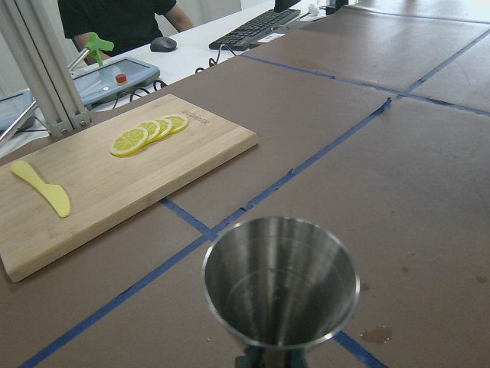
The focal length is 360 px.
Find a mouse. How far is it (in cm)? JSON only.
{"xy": [162, 44], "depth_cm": 126.1}
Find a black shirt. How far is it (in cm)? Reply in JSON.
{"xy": [126, 23], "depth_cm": 162.3}
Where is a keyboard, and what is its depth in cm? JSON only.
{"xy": [261, 26], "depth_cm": 127.2}
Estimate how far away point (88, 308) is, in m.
0.32
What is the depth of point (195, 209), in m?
0.41
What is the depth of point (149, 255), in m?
0.36
